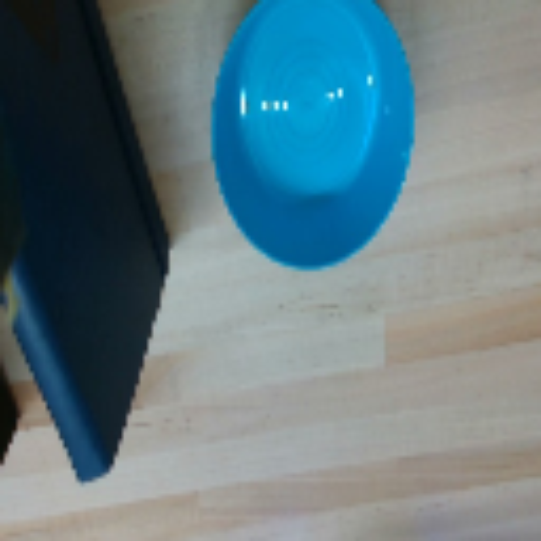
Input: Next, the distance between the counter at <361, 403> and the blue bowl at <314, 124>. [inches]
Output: 6.8 inches
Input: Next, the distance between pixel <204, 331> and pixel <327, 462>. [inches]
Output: 5.3 inches
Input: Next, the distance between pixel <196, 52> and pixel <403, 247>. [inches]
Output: 6.6 inches
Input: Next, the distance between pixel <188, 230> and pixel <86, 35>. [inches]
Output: 4.4 inches
